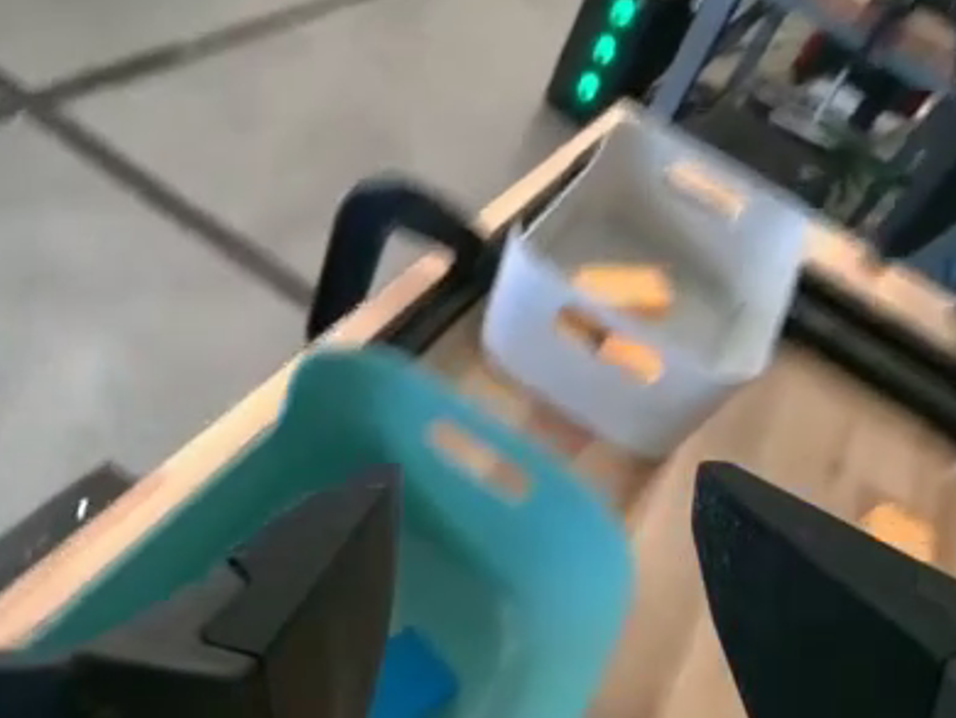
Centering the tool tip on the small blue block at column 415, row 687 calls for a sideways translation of 3.7 cm to the left.
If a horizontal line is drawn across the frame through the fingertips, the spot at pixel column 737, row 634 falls below it.
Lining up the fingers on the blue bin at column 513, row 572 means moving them 0.1 cm to the left and 13.4 cm down.
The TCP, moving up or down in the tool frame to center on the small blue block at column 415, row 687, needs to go 15.1 cm down.
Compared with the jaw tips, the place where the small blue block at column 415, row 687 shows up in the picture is lower.
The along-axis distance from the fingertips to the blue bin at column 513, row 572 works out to 17.7 cm.
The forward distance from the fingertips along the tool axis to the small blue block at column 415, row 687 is 13.0 cm.
